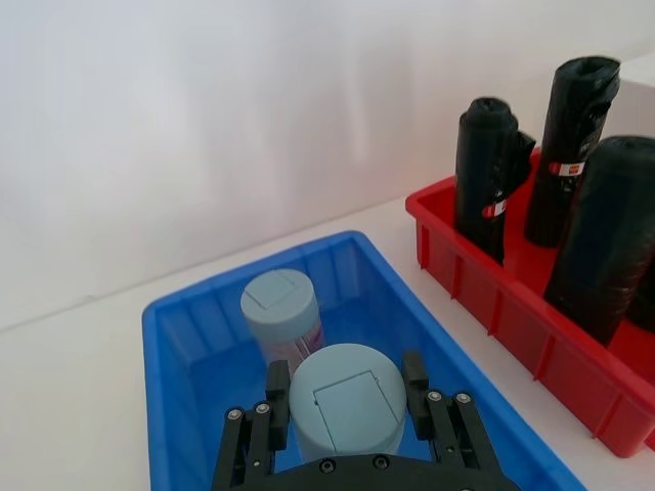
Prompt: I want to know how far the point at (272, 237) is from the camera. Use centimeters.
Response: 44.4 centimeters

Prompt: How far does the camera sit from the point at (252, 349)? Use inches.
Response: 12.7 inches

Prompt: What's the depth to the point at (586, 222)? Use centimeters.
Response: 21.2 centimeters

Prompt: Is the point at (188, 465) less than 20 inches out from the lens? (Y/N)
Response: Y

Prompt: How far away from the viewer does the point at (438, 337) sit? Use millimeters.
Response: 233 millimeters

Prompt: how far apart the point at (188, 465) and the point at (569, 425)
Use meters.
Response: 0.233 meters

